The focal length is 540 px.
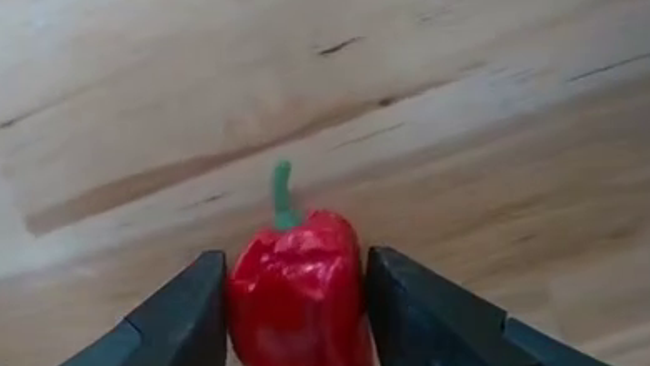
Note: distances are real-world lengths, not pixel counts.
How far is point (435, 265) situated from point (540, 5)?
0.170ft

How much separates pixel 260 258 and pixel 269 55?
38mm

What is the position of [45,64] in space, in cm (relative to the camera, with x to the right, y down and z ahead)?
(-5.4, -2.3, 10.0)

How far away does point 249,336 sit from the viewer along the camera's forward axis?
99 millimetres

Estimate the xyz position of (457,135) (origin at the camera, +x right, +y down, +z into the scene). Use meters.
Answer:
(0.025, -0.009, 0.106)

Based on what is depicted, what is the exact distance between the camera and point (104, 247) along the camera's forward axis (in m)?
0.107

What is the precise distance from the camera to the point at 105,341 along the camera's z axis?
0.066 m

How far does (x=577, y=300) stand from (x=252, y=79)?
0.078 meters

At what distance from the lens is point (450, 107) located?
0.105 m

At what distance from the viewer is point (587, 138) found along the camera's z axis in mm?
107

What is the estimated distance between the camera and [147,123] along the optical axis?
0.103m

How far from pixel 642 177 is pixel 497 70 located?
0.113 ft

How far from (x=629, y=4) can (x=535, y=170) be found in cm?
3.3

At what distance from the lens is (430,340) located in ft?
0.263

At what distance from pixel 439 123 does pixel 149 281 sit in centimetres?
6.6

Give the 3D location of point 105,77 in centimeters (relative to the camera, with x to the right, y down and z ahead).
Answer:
(-4.3, -2.1, 10.1)

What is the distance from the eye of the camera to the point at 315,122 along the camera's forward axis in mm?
104

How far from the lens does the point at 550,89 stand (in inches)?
4.14

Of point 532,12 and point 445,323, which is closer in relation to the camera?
point 445,323

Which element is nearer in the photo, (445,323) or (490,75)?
(445,323)
